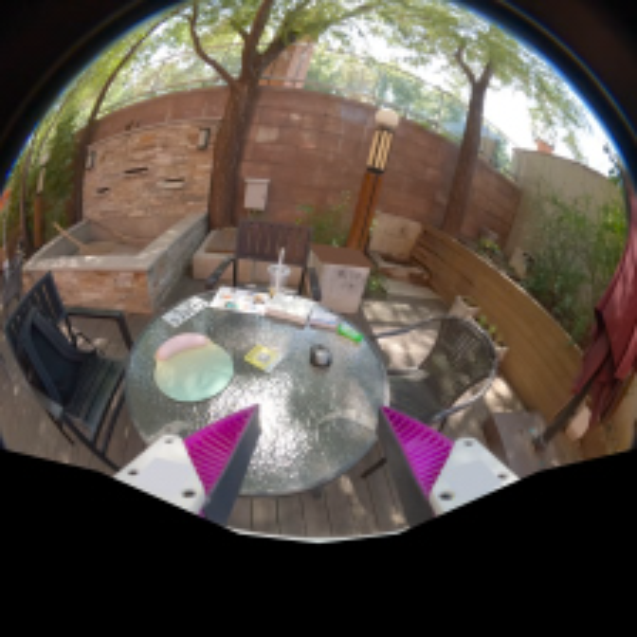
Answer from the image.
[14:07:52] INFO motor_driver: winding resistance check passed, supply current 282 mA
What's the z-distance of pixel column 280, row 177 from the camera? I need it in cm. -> About 317 cm
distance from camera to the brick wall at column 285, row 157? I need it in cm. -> About 300 cm
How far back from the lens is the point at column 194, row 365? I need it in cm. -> About 61 cm
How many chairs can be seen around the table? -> Three chairs
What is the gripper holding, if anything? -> Nothing; it is empty
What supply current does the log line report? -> The log line reports a supply current of 282 mA.
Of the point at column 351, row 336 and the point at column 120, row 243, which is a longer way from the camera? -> The point at column 120, row 243
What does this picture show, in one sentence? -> A gripper with magenta fingers reaches toward a round glass patio table with assorted small items on it, in a walled outdoor area with chairs and trees.
